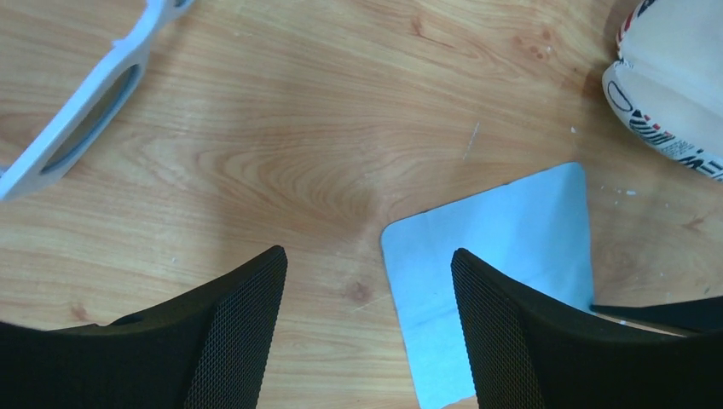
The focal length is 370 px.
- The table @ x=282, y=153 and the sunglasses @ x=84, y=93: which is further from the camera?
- The table
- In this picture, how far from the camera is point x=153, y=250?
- ~16.9 cm
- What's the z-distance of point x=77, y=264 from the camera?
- ~16.1 cm
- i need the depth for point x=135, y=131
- ~15.6 cm
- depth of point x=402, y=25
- ~17.9 cm
